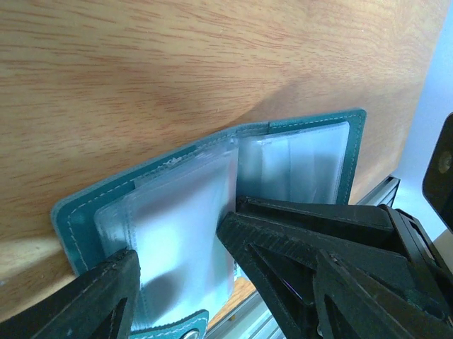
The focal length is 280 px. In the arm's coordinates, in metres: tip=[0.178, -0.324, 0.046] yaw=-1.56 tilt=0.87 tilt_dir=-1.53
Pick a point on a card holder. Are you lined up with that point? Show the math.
Card holder: pixel (161, 208)
Going straight down, the gripper lands at: (176, 233)
Offset right in the image ≈ -0.005 m
Offset up in the image ≈ 0.014 m
Image right, in the arm's axes = (cos(yaw), sin(yaw)) = (cos(-1.56), sin(-1.56)) = (0.011, -1.000)
Image up, in the arm's axes = (-sin(yaw), cos(yaw)) = (1.000, 0.011)
Move = offset right × image right + offset up × image up = -0.005 × (0.011, -1.000) + 0.014 × (1.000, 0.011) = (0.014, 0.005) m
Target = tip + move = (0.178, -0.324) + (0.014, 0.005) = (0.192, -0.319) m
Distance to move = √(0.014² + 0.005²) = 0.015 m
Lined up (within 0.02 m)? 0.015 < 0.02, so yes
